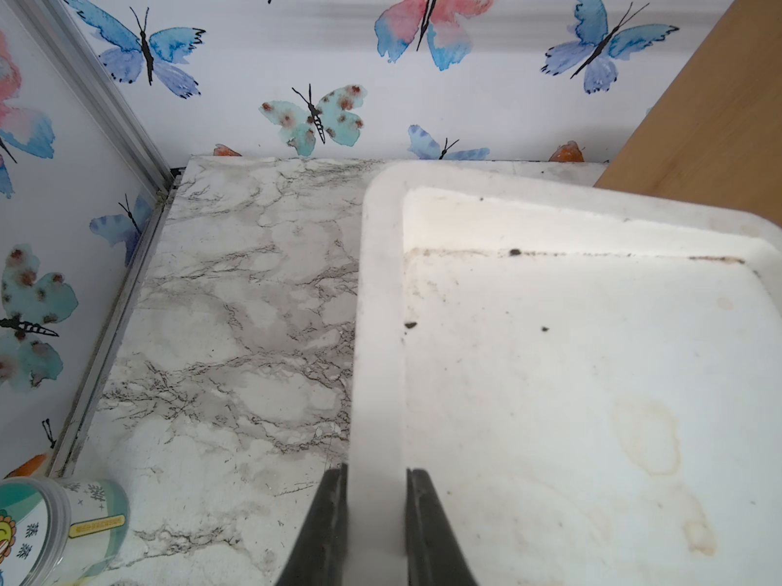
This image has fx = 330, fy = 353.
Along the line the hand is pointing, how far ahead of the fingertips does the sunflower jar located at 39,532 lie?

7.7 cm.

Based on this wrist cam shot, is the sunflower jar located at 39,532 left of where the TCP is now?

Yep.

